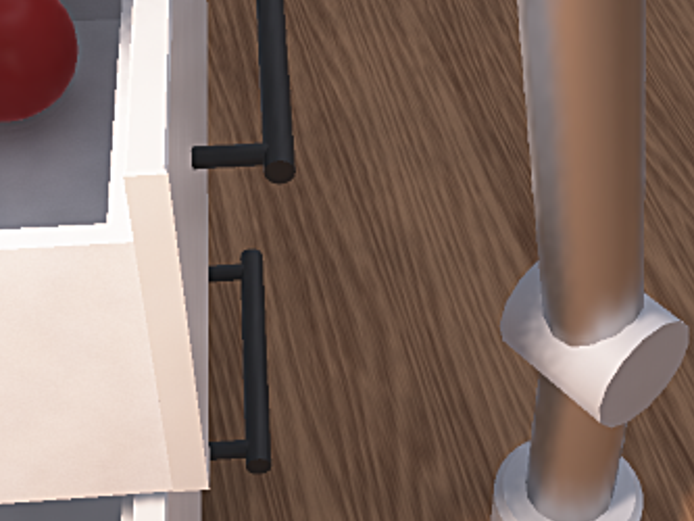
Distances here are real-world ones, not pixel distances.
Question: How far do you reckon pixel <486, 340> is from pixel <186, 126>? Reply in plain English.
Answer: Somewhere around 34.1 centimetres.

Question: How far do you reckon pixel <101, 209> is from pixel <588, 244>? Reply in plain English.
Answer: Somewhere around 20.1 centimetres.

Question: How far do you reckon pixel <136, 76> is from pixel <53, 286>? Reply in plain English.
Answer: Somewhere around 6.6 centimetres.

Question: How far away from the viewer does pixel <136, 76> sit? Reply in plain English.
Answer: Pixel <136, 76> sits about 42.4 centimetres away.

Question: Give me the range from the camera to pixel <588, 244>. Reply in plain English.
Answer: Roughly 52.1 centimetres.

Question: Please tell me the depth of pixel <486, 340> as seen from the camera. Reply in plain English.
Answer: I'd estimate 78.9 centimetres.

